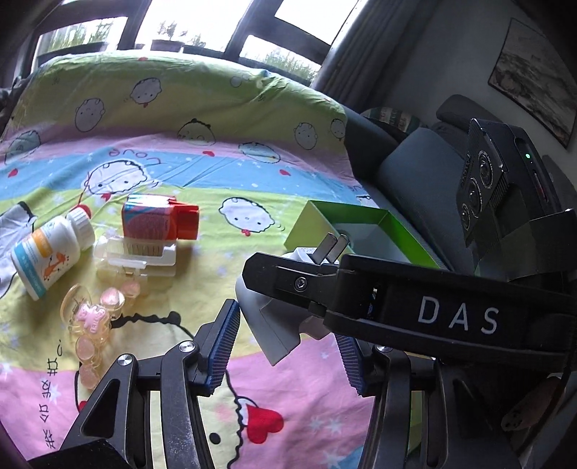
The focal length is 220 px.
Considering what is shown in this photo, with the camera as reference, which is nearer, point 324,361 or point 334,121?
point 324,361

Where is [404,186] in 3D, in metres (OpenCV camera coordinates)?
(0.427, -0.219, 0.703)

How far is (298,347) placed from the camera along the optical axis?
0.20 metres

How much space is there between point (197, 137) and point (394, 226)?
0.46 metres

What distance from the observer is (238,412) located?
132mm

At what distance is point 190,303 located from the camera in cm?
18.6

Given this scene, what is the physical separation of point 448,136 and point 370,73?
23.51 inches

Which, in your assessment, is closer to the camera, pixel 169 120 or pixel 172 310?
pixel 172 310

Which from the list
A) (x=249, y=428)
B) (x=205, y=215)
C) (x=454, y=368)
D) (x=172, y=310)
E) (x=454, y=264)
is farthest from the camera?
(x=454, y=264)

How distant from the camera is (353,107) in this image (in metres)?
1.07

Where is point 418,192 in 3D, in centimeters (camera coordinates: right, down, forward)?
(46.4, -19.2, 66.9)

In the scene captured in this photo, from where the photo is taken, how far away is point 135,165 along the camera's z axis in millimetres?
280

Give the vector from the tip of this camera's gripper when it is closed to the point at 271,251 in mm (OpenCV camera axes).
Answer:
(-18, -29, 145)

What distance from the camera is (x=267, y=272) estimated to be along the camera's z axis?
0.10 metres

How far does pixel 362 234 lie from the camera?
375 mm

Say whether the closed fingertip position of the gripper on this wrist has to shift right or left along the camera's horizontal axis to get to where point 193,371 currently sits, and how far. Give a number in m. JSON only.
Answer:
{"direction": "left", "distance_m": 0.033}

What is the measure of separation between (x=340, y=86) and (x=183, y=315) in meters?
1.28

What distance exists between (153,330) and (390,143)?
3.282ft

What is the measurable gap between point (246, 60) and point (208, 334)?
1.37 m

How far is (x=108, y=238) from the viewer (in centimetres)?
16.3

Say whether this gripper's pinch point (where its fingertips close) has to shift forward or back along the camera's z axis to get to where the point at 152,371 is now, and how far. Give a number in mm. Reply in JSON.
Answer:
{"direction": "back", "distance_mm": 70}

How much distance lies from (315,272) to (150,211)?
0.17 meters

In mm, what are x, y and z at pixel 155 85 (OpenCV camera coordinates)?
(-297, -366, 340)

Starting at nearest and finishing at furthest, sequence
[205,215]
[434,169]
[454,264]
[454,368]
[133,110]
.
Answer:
[454,368], [205,215], [133,110], [454,264], [434,169]

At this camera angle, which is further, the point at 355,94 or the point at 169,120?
the point at 355,94

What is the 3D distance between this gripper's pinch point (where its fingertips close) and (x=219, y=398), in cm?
9.4

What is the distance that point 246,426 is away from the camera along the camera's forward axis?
4.89 inches
